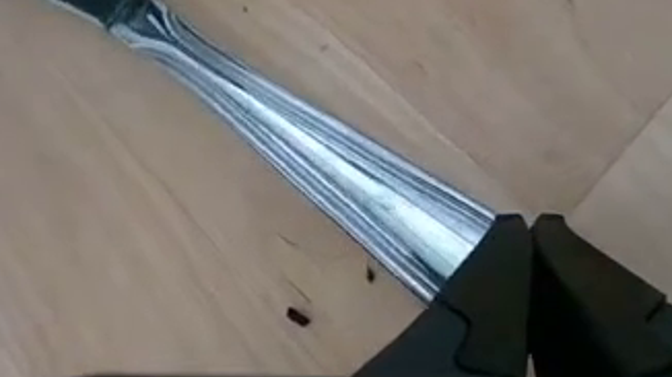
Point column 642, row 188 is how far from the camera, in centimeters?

10.7cm.

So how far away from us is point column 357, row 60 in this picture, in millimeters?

132mm.

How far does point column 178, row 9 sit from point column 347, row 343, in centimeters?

8.0cm.

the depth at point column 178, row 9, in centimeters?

15.0cm.

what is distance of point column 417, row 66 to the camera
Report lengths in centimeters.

12.7cm.

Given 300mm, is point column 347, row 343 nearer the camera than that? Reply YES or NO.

YES.

